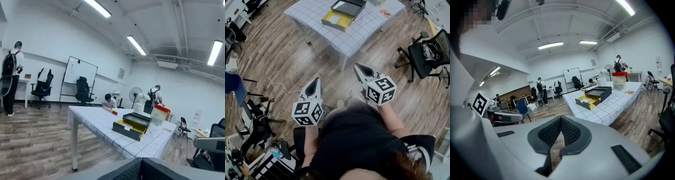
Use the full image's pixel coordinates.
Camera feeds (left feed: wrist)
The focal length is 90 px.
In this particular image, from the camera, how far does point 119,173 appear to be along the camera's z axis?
52 mm

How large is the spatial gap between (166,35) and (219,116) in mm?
3832

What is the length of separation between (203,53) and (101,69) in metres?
4.35

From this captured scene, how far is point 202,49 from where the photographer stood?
2.23m

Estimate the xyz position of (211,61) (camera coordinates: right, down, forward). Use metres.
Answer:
(2.825, -1.145, 1.721)

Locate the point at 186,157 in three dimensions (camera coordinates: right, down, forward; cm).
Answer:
(161.3, 149.2, 117.2)

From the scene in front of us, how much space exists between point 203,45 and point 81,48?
4.42 meters

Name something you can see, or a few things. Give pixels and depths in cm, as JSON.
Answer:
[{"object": "container", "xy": [133, 124], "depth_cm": 61.3}]

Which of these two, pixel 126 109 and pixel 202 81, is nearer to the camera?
pixel 126 109

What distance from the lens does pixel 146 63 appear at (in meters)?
5.07

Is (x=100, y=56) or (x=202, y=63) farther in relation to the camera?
(x=100, y=56)

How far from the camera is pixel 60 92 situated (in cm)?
332.5

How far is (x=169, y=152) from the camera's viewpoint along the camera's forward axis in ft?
4.60

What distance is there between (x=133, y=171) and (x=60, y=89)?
12.436 feet

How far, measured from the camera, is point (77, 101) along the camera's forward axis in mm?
3774

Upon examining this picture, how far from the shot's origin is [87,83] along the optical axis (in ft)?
11.76

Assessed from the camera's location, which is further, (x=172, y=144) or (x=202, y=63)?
(x=202, y=63)

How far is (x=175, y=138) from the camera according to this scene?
2263 millimetres
